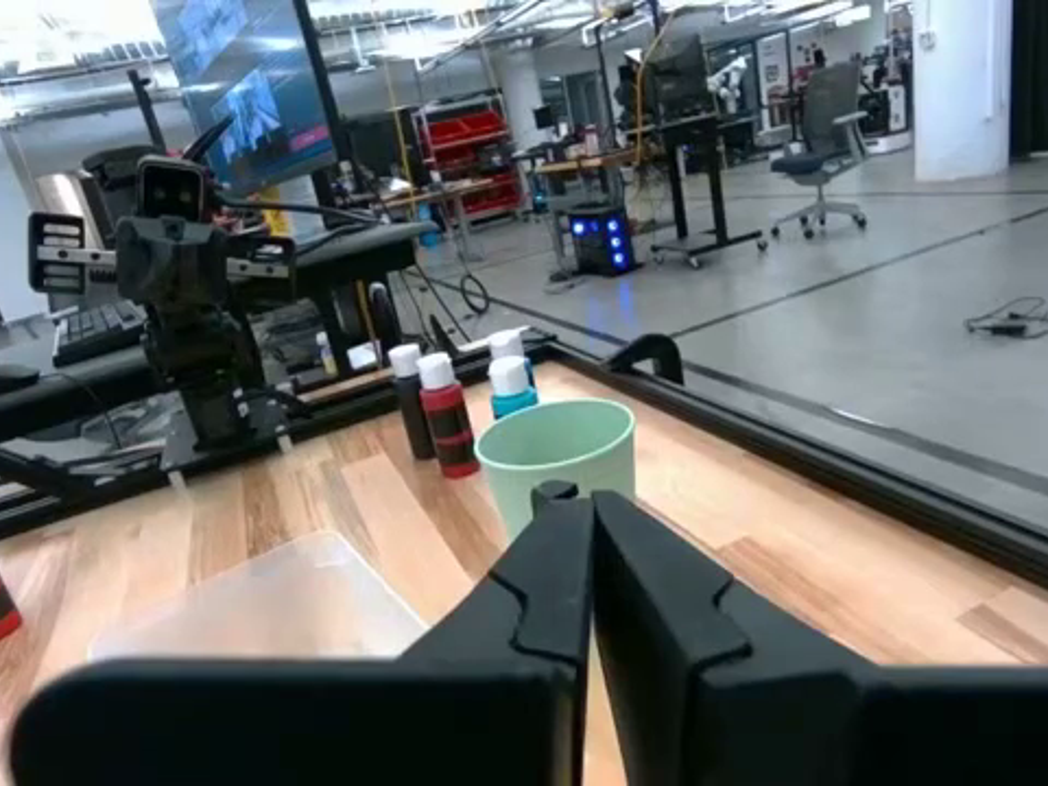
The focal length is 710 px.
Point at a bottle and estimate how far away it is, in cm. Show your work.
Position in the image: (444, 396)
Edges: (431, 354), (462, 477)
Span in the image = √((462 - 431)² + (477 - 354)²) = 127 px
Actual span ≈ 10.4 cm
Depth = focal length · actual span / span in the image = 710 · 10.4 / 127 = 58.1 cm
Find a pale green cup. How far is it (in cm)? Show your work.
Position in the image: (564, 439)
Edges: (490, 485), (631, 434)
Span in the image = √((631 - 490)² + (485 - 434)²) = 150 px
Actual span ≈ 7.3 cm
Depth = focal length · actual span / span in the image = 710 · 7.3 / 150 = 34.6 cm
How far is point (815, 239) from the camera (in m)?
4.885
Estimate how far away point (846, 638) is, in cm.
33.2
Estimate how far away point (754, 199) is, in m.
5.889
